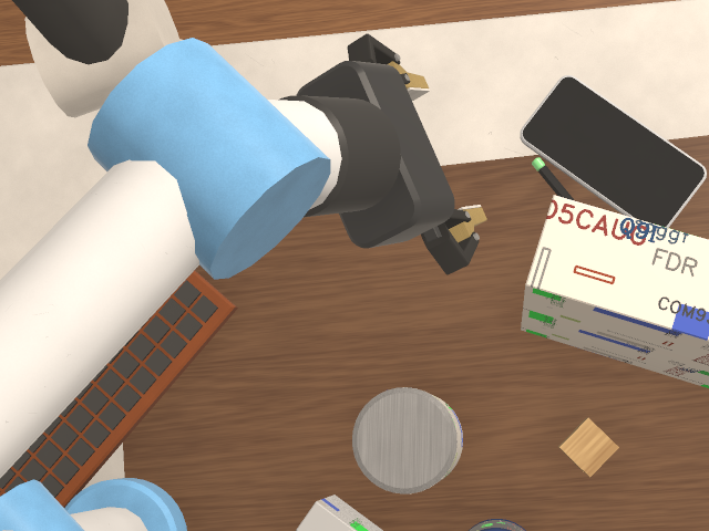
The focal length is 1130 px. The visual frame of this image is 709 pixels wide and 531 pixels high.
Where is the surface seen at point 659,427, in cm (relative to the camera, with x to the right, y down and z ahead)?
(23.6, 12.6, 87.0)

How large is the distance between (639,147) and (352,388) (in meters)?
0.30

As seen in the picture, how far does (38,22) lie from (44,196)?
10.64 inches

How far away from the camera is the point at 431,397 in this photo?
31.13 inches

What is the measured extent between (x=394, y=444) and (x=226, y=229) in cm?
33.9

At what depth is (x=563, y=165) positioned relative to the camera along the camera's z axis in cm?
90.2

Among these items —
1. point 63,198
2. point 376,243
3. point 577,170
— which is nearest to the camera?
point 376,243

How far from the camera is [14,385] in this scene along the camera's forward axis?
1.546 feet

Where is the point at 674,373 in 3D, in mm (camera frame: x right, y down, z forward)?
(239, 81, 839)

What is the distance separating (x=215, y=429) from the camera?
36.12 inches

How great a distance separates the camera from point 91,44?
748 mm

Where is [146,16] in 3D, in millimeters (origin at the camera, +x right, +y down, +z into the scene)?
(-140, -168, 761)

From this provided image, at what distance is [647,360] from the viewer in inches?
31.73

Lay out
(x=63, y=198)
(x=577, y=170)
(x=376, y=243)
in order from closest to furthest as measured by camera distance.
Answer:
(x=376, y=243)
(x=577, y=170)
(x=63, y=198)

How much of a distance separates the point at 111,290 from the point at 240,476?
453mm

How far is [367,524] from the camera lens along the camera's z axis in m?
0.86

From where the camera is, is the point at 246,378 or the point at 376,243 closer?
the point at 376,243

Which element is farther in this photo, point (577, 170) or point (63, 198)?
point (63, 198)

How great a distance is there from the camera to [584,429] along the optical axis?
84.7 cm

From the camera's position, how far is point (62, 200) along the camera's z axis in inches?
38.03

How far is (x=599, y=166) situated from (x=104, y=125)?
497mm

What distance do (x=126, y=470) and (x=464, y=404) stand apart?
0.28 metres
